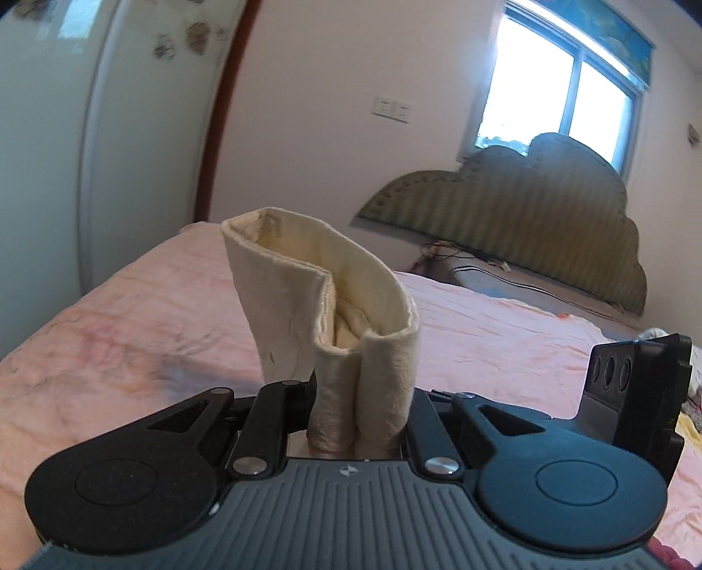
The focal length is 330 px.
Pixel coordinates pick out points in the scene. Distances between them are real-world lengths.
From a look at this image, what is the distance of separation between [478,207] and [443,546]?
159.0 cm

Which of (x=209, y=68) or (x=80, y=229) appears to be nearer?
(x=80, y=229)

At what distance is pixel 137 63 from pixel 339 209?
109.9 centimetres

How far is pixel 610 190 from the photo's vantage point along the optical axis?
1.363 metres

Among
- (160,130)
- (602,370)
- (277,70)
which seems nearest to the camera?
(602,370)

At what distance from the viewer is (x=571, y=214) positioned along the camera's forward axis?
1430mm

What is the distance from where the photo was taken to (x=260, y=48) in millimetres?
1224

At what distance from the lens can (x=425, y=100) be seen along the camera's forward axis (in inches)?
51.87

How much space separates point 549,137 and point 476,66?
1.665ft

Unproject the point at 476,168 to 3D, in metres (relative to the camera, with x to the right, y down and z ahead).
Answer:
(0.597, -0.585, 1.380)

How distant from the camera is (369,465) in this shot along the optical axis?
6.3cm

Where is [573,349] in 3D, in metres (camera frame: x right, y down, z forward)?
(0.565, 0.142, 0.679)

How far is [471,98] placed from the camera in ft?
4.270

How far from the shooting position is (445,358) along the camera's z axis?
20.03 inches

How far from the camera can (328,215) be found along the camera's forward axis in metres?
1.540

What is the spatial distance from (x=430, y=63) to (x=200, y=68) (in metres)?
1.037

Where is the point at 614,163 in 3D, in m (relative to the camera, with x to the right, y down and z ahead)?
(1.622, -0.793, 1.391)

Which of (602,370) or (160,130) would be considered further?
(160,130)

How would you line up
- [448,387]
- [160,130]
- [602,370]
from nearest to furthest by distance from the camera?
[602,370] → [448,387] → [160,130]

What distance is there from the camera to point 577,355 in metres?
0.654

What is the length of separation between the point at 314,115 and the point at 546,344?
4.366ft

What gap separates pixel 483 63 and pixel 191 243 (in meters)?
1.549
